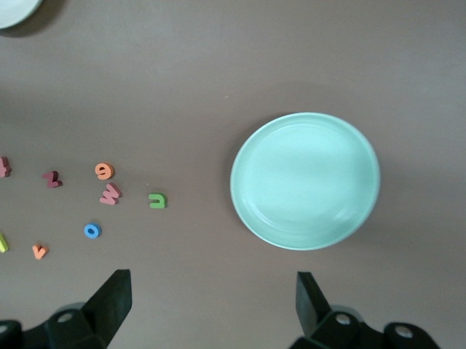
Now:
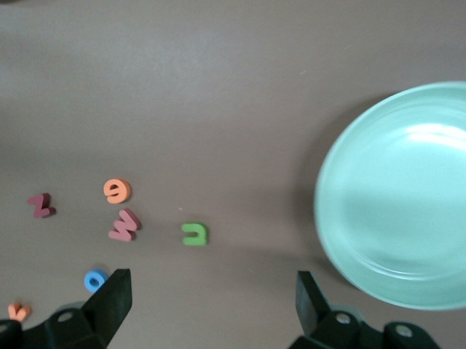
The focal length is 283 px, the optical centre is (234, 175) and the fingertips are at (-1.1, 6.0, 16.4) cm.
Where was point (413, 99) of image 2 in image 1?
[292, 119]
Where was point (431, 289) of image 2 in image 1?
[309, 237]
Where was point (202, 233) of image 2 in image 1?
[162, 200]
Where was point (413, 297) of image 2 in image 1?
[297, 243]
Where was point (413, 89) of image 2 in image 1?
[292, 114]
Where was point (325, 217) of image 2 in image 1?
[237, 192]
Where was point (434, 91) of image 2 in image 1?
[305, 116]
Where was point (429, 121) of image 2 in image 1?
[305, 133]
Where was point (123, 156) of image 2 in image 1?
[108, 147]
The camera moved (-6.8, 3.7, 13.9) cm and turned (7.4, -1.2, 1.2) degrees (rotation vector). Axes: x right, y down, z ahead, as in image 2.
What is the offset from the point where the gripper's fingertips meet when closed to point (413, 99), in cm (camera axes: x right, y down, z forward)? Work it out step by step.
Match in image 1: (292, 119)
Lens distortion: small
With the camera's turn undone = (292, 119) rotated by (-7.4, 1.2, -1.2) degrees = (296, 155)
Shift in x = 296 - 413 = -117 px
Pixels from centre = 296 - 234 = 62 px
Depth = (focal length * move right - pixels from centre * move ahead) / shift = (283 * (-6.8) - 62 * 13.9) / (-117) = (-1924.4 - 861.8) / (-117) = -2786.2 / (-117) = 23.8 cm
Right of the camera ~ 15.2 cm
Down from the camera ~ -6.5 cm
From the fingertips = (right, down, depth) - fingertips = (15.2, -6.5, 23.8) - (-1.1, 6.0, 16.4) = (16.3, -12.5, 7.4) cm
Is that point where the fingertips would close? no
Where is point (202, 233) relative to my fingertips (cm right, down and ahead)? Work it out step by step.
Match in image 1: (162, 200)
Lens distortion: small
With the camera's turn undone = (162, 200) rotated by (-7.4, 1.2, -1.2) degrees = (168, 239)
Shift in x = 168 - 202 = -34 px
Pixels from centre = 168 - 234 = -66 px
Depth = (focal length * move right - pixels from centre * move ahead) / shift = (283 * (-6.8) - (-66) * 13.9) / (-34) = (-1924.4 - (-917.4)) / (-34) = -1007 / (-34) = 29.6 cm
Right of the camera = (x - centre x) * depth / focal length = (202 - 234) * 29.6 / 283 = -3.3 cm
Down from the camera = (y - centre y) * depth / focal length = (233 - 175) * 29.6 / 283 = 6.1 cm
From the fingertips = (right, down, depth) - fingertips = (-3.3, 6.1, 29.6) - (-1.1, 6.0, 16.4) = (-2.2, 0.1, 13.2) cm
Is that point where the fingertips would close? no
